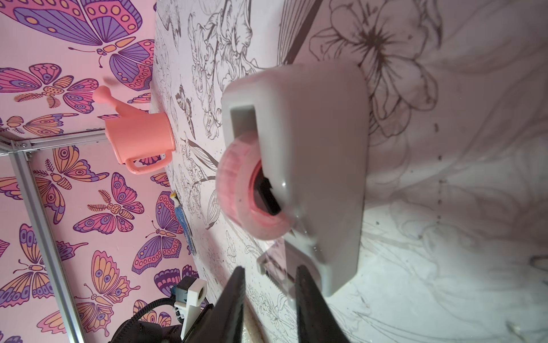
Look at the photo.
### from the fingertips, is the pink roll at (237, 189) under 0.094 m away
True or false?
true

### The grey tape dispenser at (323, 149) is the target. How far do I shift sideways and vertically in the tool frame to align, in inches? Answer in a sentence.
It's 0.8 in right and 2.4 in up in the gripper's frame.

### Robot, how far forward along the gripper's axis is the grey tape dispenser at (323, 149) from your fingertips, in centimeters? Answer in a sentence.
The approach depth from the fingertips to the grey tape dispenser at (323, 149) is about 0.9 cm.

